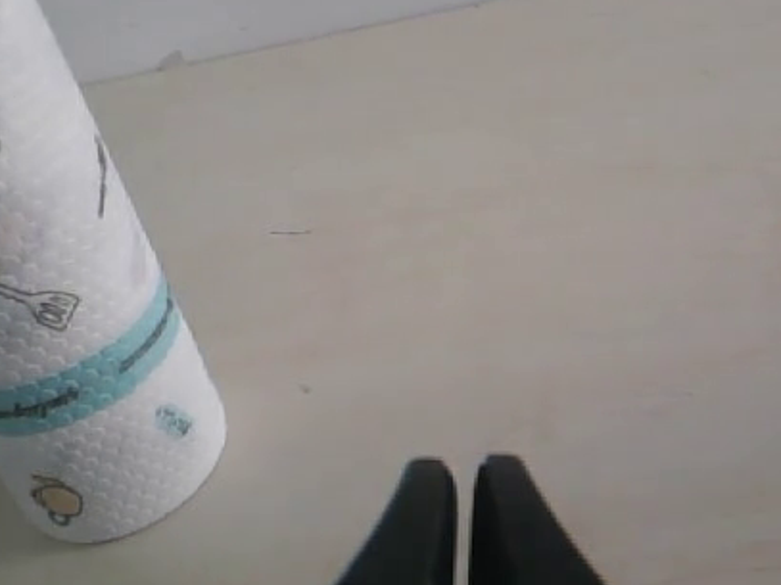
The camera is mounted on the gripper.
fingertip-to-roll located at 10,263 distance: 21 centimetres
